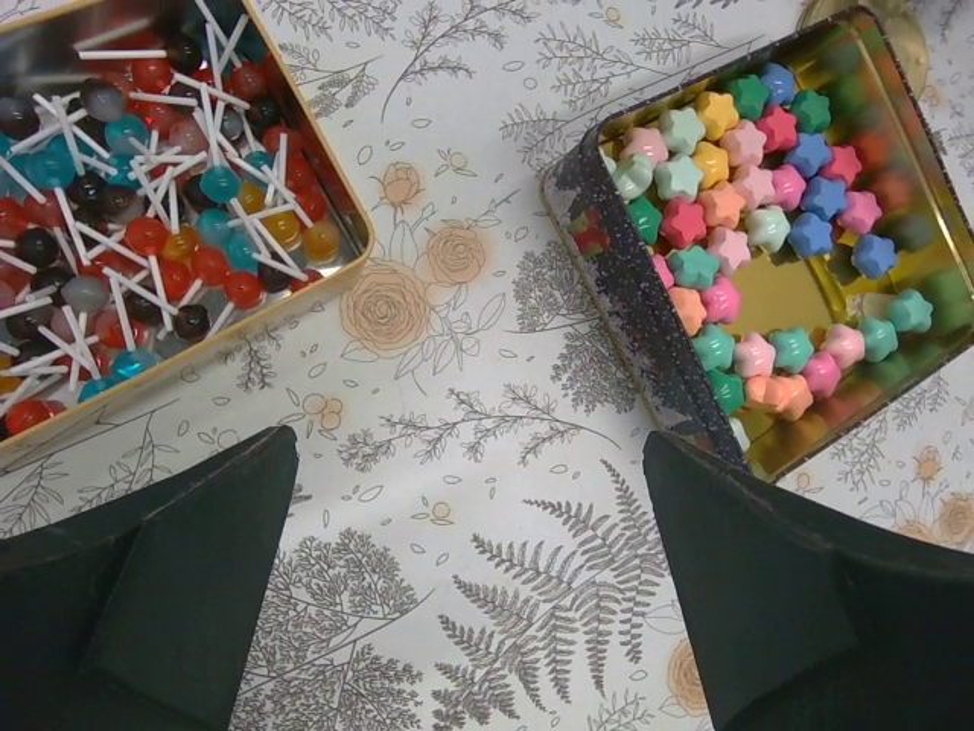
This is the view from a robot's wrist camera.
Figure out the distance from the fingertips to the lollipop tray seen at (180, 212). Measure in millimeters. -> I'd put it at 158 millimeters.
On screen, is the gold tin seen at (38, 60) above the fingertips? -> Yes.
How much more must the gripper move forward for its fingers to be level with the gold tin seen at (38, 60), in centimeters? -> Around 13.4 centimeters forward.
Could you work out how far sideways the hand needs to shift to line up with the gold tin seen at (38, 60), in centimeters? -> 15.3 centimeters left to line up with the gold tin seen at (38, 60).
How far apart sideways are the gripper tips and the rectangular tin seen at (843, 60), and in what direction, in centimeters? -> Should be 18.4 centimeters right.
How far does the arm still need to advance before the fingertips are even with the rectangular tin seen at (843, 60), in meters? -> About 0.227 meters.
